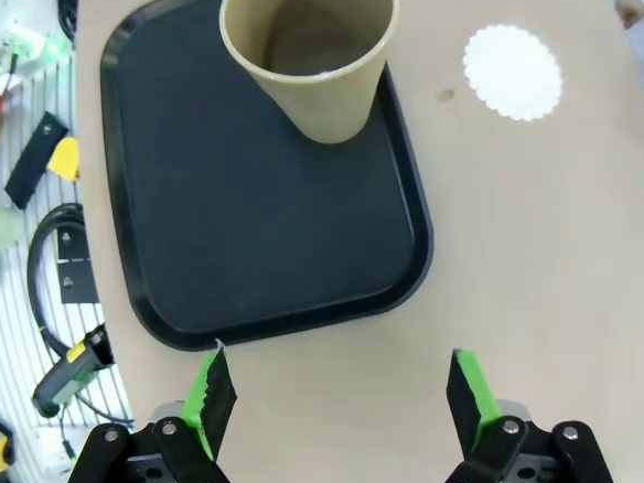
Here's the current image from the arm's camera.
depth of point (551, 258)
about 30.5 centimetres
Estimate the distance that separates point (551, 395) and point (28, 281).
about 70.2 centimetres
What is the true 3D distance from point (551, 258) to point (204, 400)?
about 30.6 centimetres
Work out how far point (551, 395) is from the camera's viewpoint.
about 30.2 centimetres
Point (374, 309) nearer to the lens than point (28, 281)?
yes
